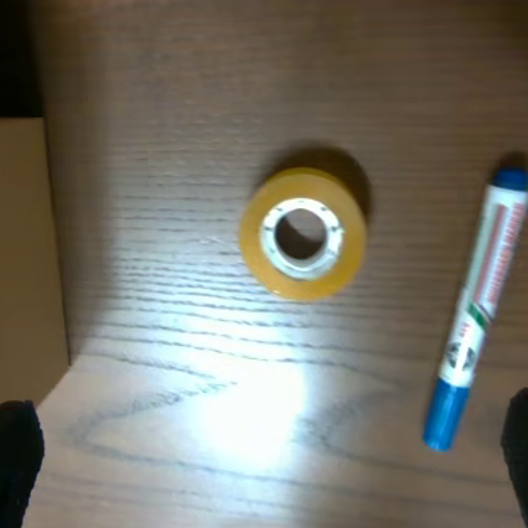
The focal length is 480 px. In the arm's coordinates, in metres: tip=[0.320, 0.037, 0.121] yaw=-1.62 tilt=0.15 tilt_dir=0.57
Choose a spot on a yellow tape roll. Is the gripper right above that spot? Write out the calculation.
Yellow tape roll: at (302, 279)
Where the gripper would land: (286, 258)
Gap right in the picture ≈ 0.007 m
Gap up in the picture ≈ -0.008 m
Picture right, in the arm's axes = (cos(yaw), sin(yaw)) = (cos(-1.62), sin(-1.62)) = (-0.049, -0.999)
Picture up, in the arm's axes = (-sin(yaw), cos(yaw)) = (0.999, -0.049)
Move = gap right × picture right + gap up × picture up = 0.007 × (-0.049, -0.999) + (-0.008) × (0.999, -0.049) = (-0.008, -0.007) m
Goal = tip + move = (0.320, 0.037) + (-0.008, -0.007) = (0.312, 0.030) m
Length of the move = √((-0.008)² + (-0.007)²) = 0.011 m
Lined up (within 0.02 m)? 0.011 < 0.02, so yes
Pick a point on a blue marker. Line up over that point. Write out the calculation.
Blue marker: at (508, 189)
Where the gripper would land: (286, 258)
Gap right in the picture ≈ 0.089 m
Gap up in the picture ≈ 0.032 m
Picture right, in the arm's axes = (cos(yaw), sin(yaw)) = (cos(-1.62), sin(-1.62)) = (-0.049, -0.999)
Picture up, in the arm's axes = (-sin(yaw), cos(yaw)) = (0.999, -0.049)
Move = gap right × picture right + gap up × picture up = 0.089 × (-0.049, -0.999) + 0.032 × (0.999, -0.049) = (0.028, -0.090) m
Goal = tip + move = (0.320, 0.037) + (0.028, -0.090) = (0.348, -0.053) m
Length of the move = √(0.028² + (-0.090)²) = 0.094 m
Lined up already (within 0.02 m)? 0.094 ≥ 0.02, so no
